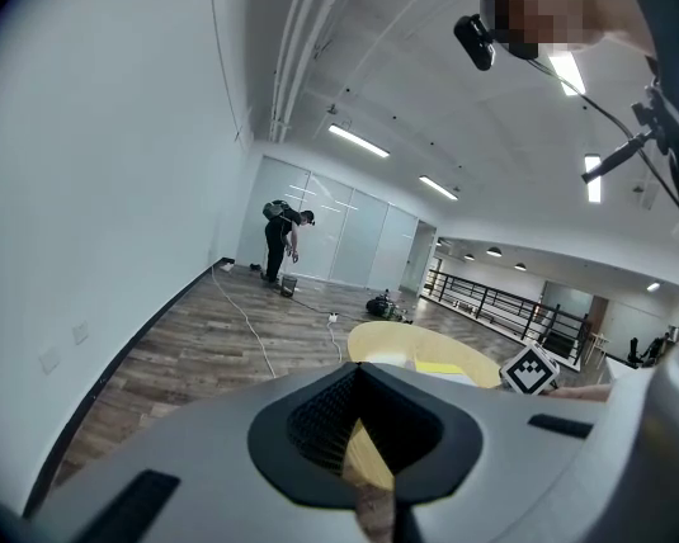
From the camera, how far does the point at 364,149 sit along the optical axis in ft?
13.70

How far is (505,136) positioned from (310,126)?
12.866ft

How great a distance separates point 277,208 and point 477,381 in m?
3.14

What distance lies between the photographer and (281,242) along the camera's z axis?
3.11 meters

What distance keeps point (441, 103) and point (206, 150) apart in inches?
137.92

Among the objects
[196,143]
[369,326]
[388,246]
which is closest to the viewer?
[369,326]

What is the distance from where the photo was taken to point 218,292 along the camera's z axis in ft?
7.59

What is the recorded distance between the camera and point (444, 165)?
3887 millimetres

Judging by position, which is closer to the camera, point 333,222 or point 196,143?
point 196,143

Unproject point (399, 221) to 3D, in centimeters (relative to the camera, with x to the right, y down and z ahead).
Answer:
(163.2, -139.3, 504.6)

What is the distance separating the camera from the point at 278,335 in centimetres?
177.5

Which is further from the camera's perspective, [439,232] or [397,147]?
[439,232]

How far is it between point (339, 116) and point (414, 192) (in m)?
2.87

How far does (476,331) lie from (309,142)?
5.43 meters

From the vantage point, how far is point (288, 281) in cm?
290.1

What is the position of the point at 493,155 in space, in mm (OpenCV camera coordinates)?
(3154, -2458, 2935)

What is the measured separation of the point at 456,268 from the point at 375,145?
4850mm

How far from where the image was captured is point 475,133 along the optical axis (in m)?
2.66

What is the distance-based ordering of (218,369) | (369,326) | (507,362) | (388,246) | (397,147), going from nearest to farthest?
(369,326) < (218,369) < (507,362) < (397,147) < (388,246)

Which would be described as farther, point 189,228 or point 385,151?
point 385,151

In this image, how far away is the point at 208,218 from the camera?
229.8cm

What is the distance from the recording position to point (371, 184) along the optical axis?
450.6 cm

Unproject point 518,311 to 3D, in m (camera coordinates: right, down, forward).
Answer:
(4.521, 1.030, 3.677)
